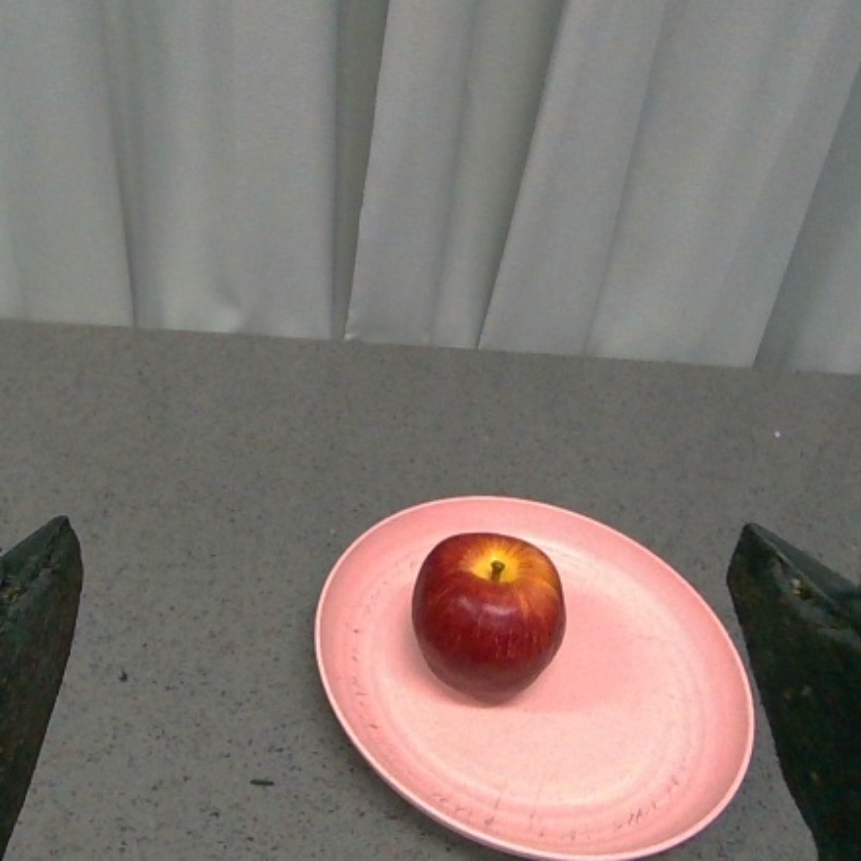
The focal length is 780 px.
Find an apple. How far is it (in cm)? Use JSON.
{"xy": [489, 612], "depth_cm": 37.2}
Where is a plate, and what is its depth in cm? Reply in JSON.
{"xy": [641, 725], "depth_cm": 39.8}
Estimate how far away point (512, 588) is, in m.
0.379
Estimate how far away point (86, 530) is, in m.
0.502
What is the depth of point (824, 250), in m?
0.698
